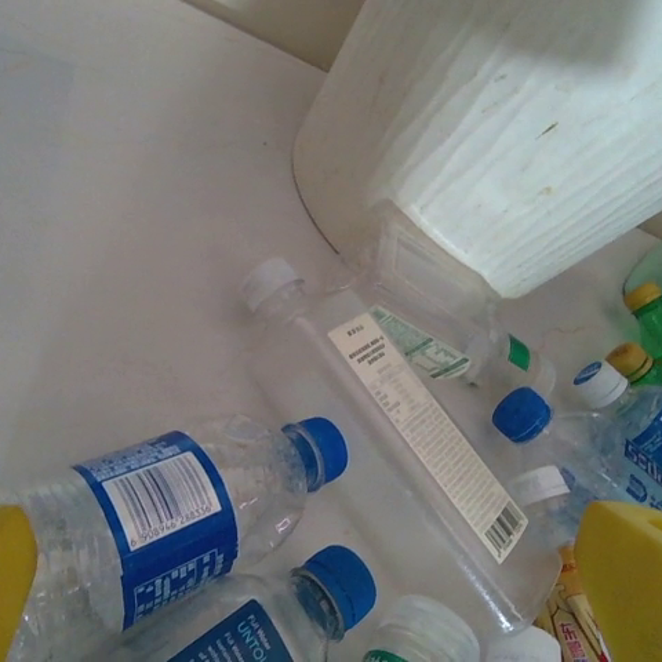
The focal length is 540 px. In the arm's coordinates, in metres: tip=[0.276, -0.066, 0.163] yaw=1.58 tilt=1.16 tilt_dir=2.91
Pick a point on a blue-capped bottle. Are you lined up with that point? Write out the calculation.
Blue-capped bottle: pixel (135, 524)
Spot straight below the gripper: (139, 624)
Offset right in the picture: about -0.010 m
Offset up in the picture: about 0.025 m
Picture right, in the arm's axes = (cos(yaw), sin(yaw)) = (cos(1.58), sin(1.58)) = (-0.009, 1.000)
Picture up, in the arm's axes = (-sin(yaw), cos(yaw)) = (-1.000, -0.009)
Move = offset right * picture right + offset up * picture up = -0.010 * (-0.009, 1.000) + 0.025 * (-1.000, -0.009) = (-0.025, -0.010) m
Goal = tip + move = (0.276, -0.066) + (-0.025, -0.010) = (0.251, -0.076) m
Length of the move = sqrt((-0.025)^2 + (-0.010)^2) = 0.027 m
Lined up (within 0.02 m)? 0.027 >= 0.02, so no
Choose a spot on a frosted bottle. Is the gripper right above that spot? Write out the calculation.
Frosted bottle: pixel (439, 517)
Spot straight below the gripper: (139, 624)
Offset right in the picture: about 0.120 m
Offset up in the picture: about 0.049 m
Picture right, in the arm's axes = (cos(yaw), sin(yaw)) = (cos(1.58), sin(1.58)) = (-0.009, 1.000)
Picture up, in the arm's axes = (-sin(yaw), cos(yaw)) = (-1.000, -0.009)
Move = offset right * picture right + offset up * picture up = 0.120 * (-0.009, 1.000) + 0.049 * (-1.000, -0.009) = (-0.050, 0.120) m
Goal = tip + move = (0.276, -0.066) + (-0.050, 0.120) = (0.226, 0.054) m
Length of the move = sqrt((-0.050)^2 + 0.120^2) = 0.130 m
Lined up (within 0.02 m)? 0.130 >= 0.02, so no
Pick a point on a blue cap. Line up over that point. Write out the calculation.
Blue cap: pixel (522, 414)
Spot straight below the gripper: (139, 624)
Offset right in the picture: about 0.209 m
Offset up in the picture: about 0.127 m
Picture right, in the arm's axes = (cos(yaw), sin(yaw)) = (cos(1.58), sin(1.58)) = (-0.009, 1.000)
Picture up, in the arm's axes = (-sin(yaw), cos(yaw)) = (-1.000, -0.009)
Move = offset right * picture right + offset up * picture up = 0.209 * (-0.009, 1.000) + 0.127 * (-1.000, -0.009) = (-0.129, 0.208) m
Goal = tip + move = (0.276, -0.066) + (-0.129, 0.208) = (0.147, 0.142) m
Length of the move = sqrt((-0.129)^2 + 0.208^2) = 0.245 m
Lined up to begin with (within 0.02 m)? 0.245 >= 0.02, so no
